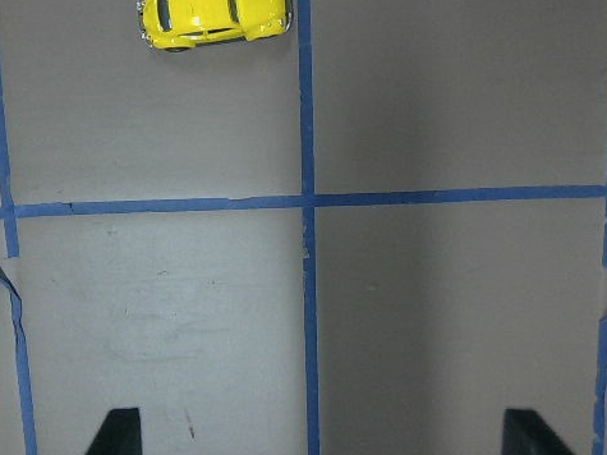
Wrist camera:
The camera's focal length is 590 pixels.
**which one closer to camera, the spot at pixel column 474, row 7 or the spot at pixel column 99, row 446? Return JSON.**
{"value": "spot at pixel column 99, row 446"}

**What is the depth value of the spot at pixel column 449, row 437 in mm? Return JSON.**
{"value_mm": 516}

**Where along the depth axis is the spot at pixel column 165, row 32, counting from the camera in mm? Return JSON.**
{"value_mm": 422}

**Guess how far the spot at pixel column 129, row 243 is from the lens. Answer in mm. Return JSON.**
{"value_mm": 476}

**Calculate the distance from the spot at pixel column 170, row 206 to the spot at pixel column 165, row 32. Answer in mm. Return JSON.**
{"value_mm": 134}

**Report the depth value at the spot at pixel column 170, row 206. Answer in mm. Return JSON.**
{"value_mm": 472}

